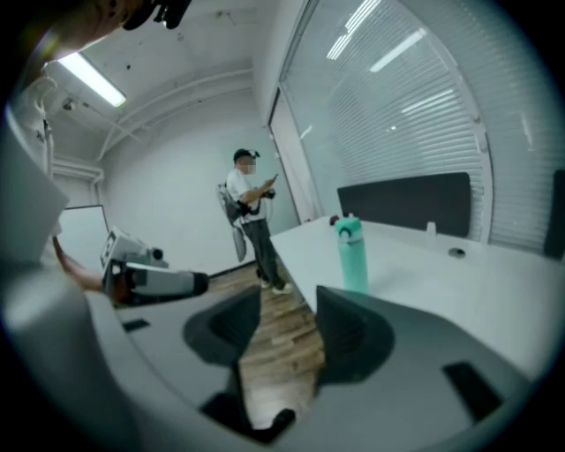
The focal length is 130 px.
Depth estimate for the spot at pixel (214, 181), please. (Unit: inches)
Around 85.6 inches.
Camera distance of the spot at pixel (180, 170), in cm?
Around 201.0 centimeters.
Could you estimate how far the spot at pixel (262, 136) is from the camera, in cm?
Around 209.8 centimeters.
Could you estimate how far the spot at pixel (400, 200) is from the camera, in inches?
Around 20.6 inches.
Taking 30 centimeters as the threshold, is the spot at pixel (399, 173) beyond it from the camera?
Yes.
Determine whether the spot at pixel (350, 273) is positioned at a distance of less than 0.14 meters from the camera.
No.
